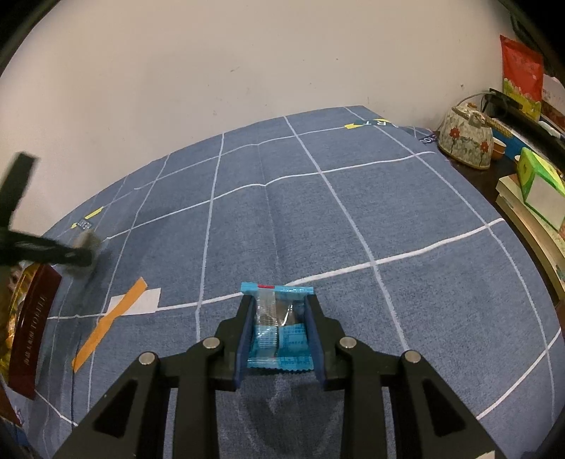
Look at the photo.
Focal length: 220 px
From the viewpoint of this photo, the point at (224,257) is 0.170 m away.
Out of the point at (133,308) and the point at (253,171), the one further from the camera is the point at (253,171).
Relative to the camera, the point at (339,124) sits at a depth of 0.309 m.
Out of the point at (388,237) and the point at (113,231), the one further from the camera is the point at (113,231).
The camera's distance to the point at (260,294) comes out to 0.117 m.
